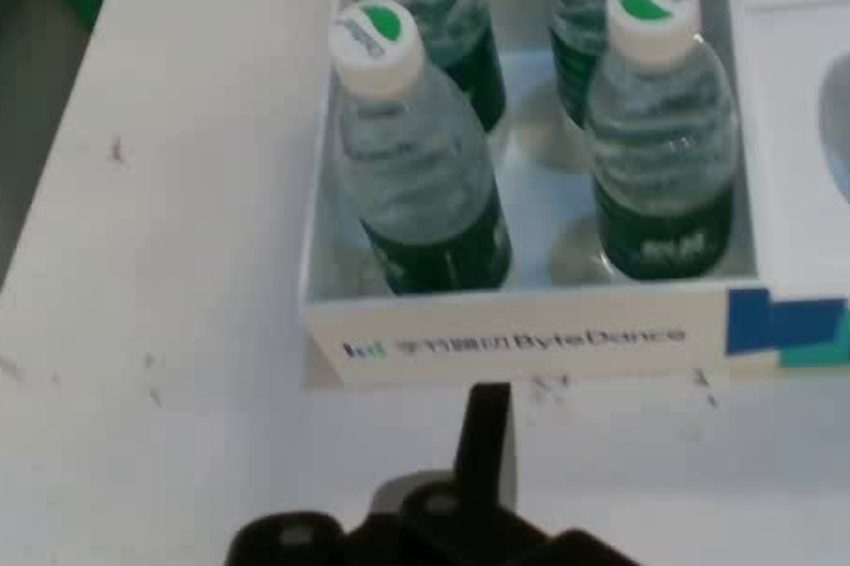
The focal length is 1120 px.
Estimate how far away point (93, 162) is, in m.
0.619
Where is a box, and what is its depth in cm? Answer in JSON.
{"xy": [516, 344], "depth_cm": 49.2}
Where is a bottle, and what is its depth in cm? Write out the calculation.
Location: (654, 128)
Opposite edges: (585, 121), (734, 121)
Apparent size = 734 - 585 = 149 px
Actual size ≈ 5.6 cm
Distance from the camera = focal length * actual size / apparent size = 1120 * 5.6 / 149 = 42.1 cm
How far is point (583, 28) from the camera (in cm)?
48.1
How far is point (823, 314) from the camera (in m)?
0.460
